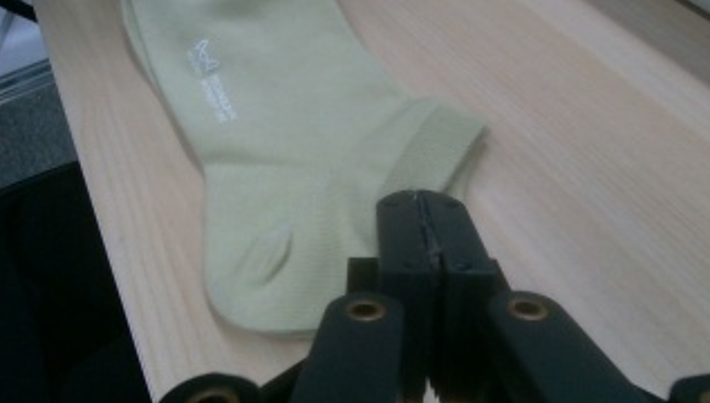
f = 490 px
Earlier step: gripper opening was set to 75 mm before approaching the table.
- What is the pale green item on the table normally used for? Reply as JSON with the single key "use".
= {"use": "covering and warming the foot"}
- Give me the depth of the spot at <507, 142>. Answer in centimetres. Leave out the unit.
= 17.0
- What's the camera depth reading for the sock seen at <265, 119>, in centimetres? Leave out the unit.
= 18.4
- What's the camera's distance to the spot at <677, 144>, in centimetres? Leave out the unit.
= 16.3
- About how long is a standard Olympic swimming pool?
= 50 metres
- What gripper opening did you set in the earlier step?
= The gripper opening was set to 75 mm.
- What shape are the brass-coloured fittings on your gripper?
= Round rings
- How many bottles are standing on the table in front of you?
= There are no bottles on the table.
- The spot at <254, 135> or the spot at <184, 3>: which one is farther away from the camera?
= spot at <184, 3>
